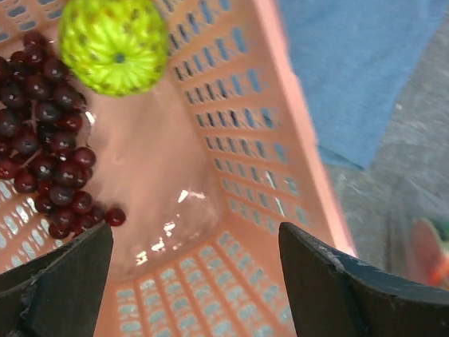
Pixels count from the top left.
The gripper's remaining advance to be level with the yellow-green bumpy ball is 12 cm.
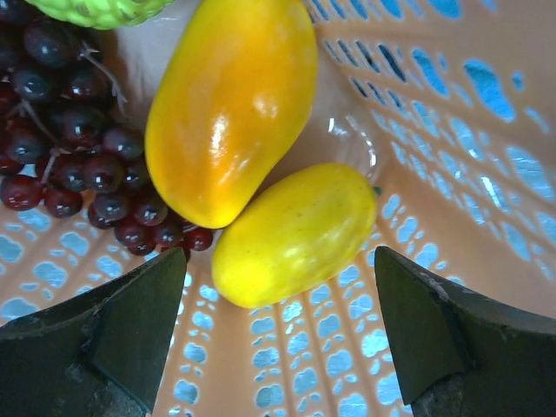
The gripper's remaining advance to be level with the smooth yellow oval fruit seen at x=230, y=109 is 5 cm.
